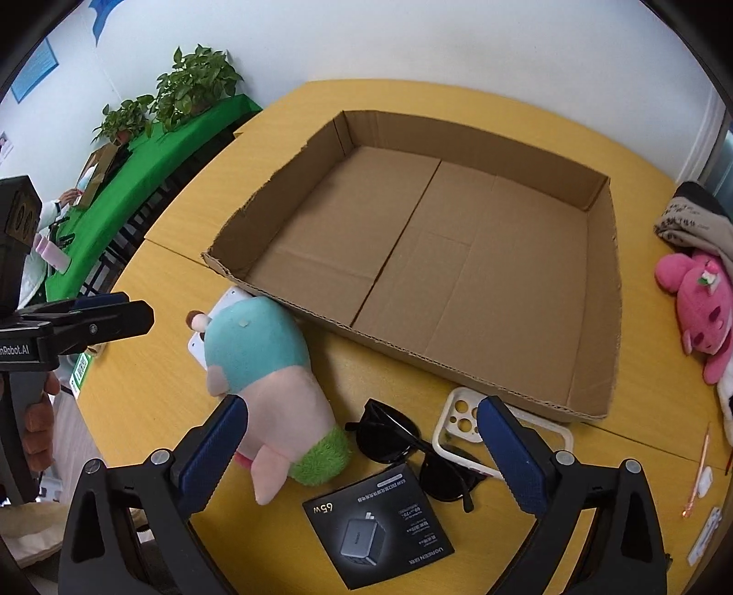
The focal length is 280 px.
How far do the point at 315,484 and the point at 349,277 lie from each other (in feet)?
0.64

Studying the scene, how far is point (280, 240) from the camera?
1.061 feet

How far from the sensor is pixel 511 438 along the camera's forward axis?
2.98 inches

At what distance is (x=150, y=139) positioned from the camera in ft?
2.84

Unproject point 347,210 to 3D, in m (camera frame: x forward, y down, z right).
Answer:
(0.327, -0.127, -0.016)

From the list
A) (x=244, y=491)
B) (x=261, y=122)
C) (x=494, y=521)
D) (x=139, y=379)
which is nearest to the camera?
(x=494, y=521)

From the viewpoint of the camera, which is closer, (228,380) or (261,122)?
(228,380)

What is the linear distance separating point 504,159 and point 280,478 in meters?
0.40

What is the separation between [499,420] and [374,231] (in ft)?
0.84

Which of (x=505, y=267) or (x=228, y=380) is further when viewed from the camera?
(x=505, y=267)

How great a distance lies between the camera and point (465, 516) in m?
0.17

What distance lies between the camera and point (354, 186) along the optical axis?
1.126 ft

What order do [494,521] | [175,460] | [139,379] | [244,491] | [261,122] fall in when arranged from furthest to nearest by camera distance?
[261,122]
[139,379]
[244,491]
[494,521]
[175,460]

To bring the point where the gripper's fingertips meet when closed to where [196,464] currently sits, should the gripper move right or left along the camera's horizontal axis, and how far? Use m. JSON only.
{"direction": "left", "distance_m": 0.049}

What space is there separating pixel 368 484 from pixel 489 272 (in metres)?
0.22

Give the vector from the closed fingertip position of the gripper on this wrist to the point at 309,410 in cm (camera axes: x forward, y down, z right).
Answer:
(6.1, 3.1, -3.8)

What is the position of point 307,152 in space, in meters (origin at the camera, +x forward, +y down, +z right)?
(0.315, -0.208, -0.069)

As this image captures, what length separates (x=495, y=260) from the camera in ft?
0.87

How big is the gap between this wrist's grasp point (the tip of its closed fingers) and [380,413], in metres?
0.11

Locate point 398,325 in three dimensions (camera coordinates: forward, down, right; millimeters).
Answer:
(254, 10, 33)

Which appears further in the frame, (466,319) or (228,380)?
(466,319)

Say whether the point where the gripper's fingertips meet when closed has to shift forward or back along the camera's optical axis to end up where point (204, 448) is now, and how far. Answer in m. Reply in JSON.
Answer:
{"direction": "back", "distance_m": 0.059}

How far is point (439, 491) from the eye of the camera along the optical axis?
0.617 ft

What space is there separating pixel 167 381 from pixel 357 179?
35.8 centimetres

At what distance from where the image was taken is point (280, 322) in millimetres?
210

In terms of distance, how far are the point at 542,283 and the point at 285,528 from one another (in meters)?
0.34

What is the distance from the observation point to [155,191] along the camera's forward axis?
726 millimetres
